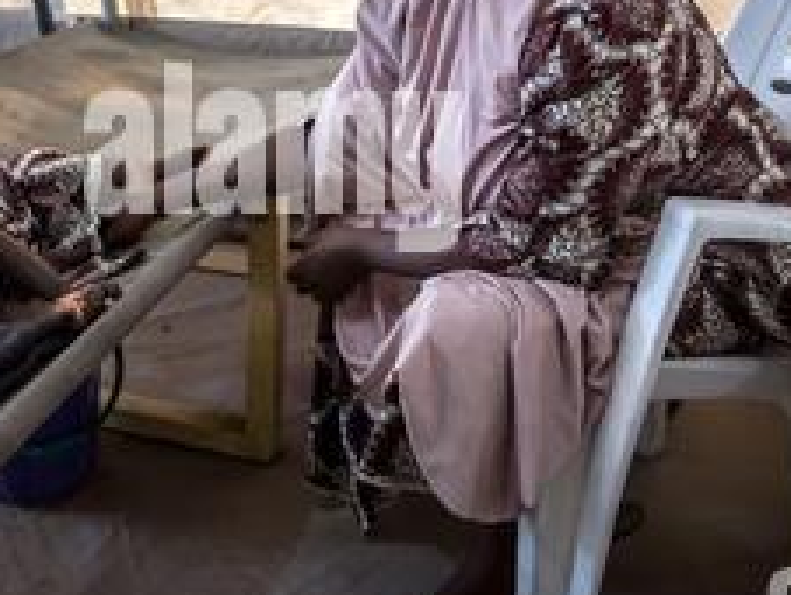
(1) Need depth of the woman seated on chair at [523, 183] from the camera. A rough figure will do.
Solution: Maybe 1.51 metres.
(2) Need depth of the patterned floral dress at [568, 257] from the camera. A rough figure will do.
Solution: Maybe 1.50 metres.
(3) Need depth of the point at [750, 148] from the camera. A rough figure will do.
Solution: Maybe 1.56 metres.
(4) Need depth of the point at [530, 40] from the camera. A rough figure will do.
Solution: Maybe 1.53 metres.
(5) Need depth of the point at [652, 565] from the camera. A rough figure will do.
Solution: Maybe 1.89 metres.
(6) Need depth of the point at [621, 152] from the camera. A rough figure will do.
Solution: Maybe 1.45 metres.
